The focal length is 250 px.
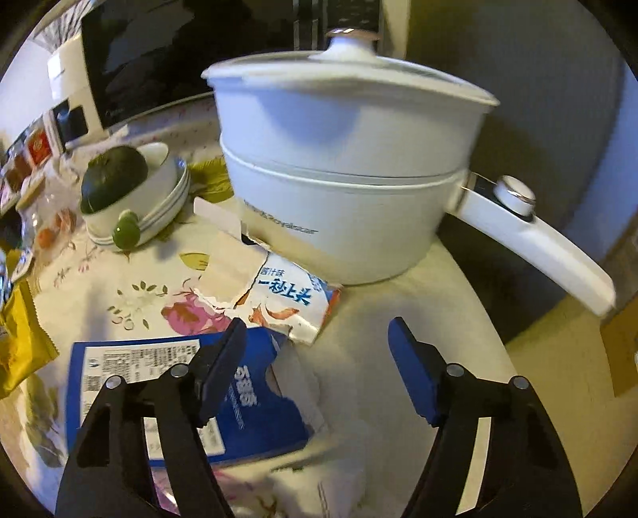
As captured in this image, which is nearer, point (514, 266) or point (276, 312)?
point (276, 312)

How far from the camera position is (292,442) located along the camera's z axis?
112 mm

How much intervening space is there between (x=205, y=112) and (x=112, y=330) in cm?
33.3

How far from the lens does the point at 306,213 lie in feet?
0.497

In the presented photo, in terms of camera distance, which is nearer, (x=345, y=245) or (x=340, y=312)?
(x=345, y=245)

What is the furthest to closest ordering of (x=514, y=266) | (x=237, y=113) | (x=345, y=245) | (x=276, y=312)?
(x=514, y=266) > (x=276, y=312) > (x=345, y=245) > (x=237, y=113)

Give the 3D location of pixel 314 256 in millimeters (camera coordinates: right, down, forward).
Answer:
(-3, -3, 182)

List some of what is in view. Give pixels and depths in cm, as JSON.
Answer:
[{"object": "white pot", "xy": [343, 191], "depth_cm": 13.2}, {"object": "blue box", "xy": [259, 422], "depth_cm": 11.5}, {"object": "stacked bowls", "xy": [159, 207], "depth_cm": 22.9}]

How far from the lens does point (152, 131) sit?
0.983ft

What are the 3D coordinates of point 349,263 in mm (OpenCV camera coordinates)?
(24, 3, 190)

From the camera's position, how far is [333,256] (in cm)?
18.2

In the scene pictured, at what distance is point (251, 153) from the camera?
135mm

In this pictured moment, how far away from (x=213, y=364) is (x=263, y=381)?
73 millimetres

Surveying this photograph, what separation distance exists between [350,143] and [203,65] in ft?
0.971

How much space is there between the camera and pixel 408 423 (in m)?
0.144

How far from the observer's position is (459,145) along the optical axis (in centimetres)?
12.1

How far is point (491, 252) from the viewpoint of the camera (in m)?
0.315

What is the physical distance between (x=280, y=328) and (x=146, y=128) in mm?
392
